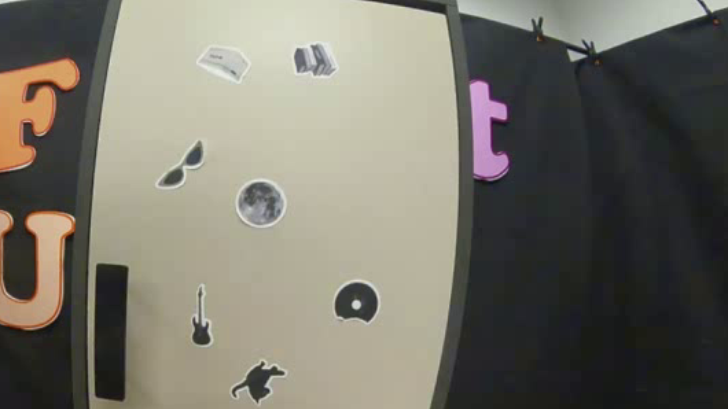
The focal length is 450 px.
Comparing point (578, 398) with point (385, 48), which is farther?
point (578, 398)

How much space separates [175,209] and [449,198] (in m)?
0.250

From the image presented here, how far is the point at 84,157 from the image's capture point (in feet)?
1.153

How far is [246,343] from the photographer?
0.366m

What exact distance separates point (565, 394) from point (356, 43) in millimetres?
1080

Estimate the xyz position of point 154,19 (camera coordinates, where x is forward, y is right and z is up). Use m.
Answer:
(0.384, -0.189, 0.223)

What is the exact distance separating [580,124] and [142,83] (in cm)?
111.1

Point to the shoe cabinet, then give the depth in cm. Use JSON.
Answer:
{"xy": [276, 277], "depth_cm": 37.9}

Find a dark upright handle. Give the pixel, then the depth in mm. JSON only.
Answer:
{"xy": [113, 332], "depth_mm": 332}

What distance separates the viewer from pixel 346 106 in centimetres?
41.1

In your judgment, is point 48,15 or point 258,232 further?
point 48,15

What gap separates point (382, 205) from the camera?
0.407 meters

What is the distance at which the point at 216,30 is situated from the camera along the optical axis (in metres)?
0.395

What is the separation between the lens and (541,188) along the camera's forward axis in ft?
3.554

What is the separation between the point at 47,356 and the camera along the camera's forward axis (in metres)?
0.717

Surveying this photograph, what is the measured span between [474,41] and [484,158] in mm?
370

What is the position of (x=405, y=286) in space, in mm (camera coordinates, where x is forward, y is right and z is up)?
(404, 40, -82)

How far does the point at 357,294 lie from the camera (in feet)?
1.290
